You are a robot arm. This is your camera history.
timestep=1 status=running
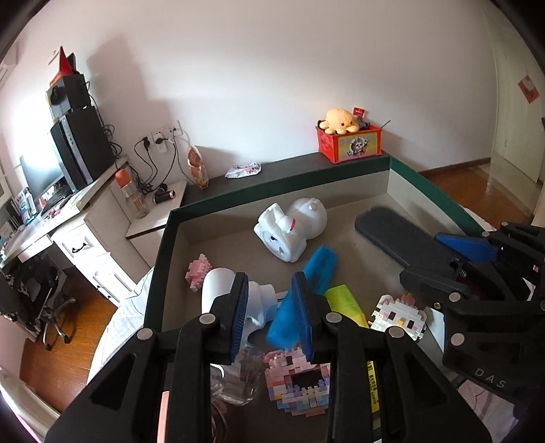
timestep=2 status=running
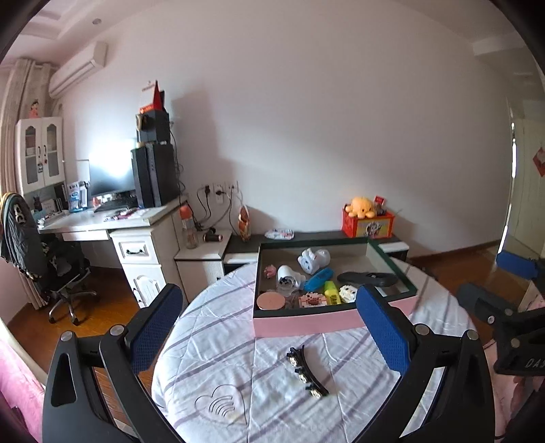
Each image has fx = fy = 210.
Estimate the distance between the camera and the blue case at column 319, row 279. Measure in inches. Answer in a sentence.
The z-distance from the camera to the blue case at column 319, row 279 is 15.2 inches.
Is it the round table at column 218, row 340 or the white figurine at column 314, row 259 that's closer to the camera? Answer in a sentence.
Between the round table at column 218, row 340 and the white figurine at column 314, row 259, the one more in the foreground is the round table.
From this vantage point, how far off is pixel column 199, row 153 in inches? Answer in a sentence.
In this image, the depth of pixel column 199, row 153 is roughly 52.0 inches.
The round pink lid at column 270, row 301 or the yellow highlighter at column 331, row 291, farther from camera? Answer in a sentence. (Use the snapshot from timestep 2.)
Between the round pink lid at column 270, row 301 and the yellow highlighter at column 331, row 291, the more distant from the lens is the yellow highlighter.
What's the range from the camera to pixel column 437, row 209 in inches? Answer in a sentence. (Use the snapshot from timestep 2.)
The distance between the lens and pixel column 437, row 209 is 56.2 inches.
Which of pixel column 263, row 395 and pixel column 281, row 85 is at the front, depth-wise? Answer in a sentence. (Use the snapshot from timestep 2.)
Comparing how far pixel column 263, row 395 and pixel column 281, row 85 are from the camera, the nearer is pixel column 263, row 395.
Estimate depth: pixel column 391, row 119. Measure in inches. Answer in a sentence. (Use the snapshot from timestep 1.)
The camera sees pixel column 391, row 119 at a depth of 43.8 inches.
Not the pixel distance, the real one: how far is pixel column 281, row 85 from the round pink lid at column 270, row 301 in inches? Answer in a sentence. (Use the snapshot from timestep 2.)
Pixel column 281, row 85 and the round pink lid at column 270, row 301 are 53.5 inches apart.
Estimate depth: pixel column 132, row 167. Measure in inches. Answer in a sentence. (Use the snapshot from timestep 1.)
Along the camera's viewing axis, pixel column 132, row 167 is 39.6 inches out.
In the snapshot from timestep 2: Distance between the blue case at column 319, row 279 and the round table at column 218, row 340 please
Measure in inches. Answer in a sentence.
distance from the blue case at column 319, row 279 to the round table at column 218, row 340 is roughly 8.5 inches
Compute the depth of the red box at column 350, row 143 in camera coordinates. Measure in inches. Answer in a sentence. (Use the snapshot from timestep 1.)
Along the camera's viewing axis, the red box at column 350, row 143 is 38.2 inches out.
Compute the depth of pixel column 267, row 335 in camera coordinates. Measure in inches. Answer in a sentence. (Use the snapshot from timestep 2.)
The depth of pixel column 267, row 335 is 11.8 inches.
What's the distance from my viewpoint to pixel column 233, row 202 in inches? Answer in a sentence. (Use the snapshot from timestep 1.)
Pixel column 233, row 202 sits 8.9 inches from the camera.
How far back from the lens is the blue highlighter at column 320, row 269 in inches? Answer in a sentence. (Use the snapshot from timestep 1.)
Measured from the camera, the blue highlighter at column 320, row 269 is 6.4 inches away.
